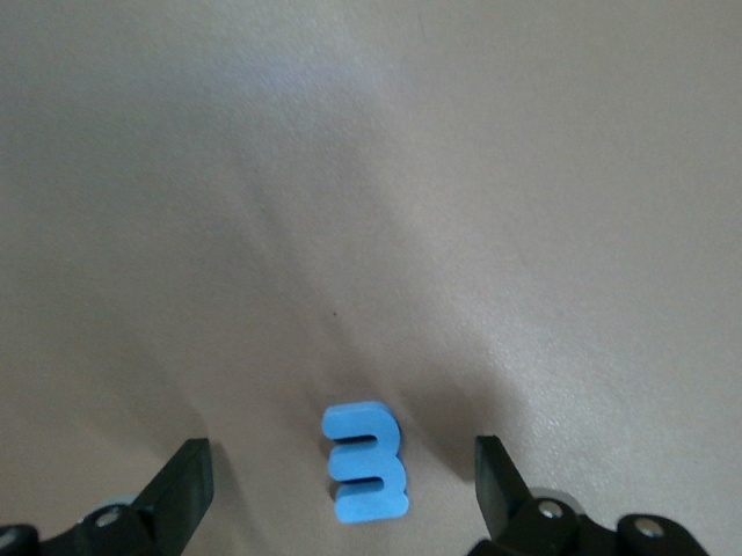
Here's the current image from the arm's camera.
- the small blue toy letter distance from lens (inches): 6
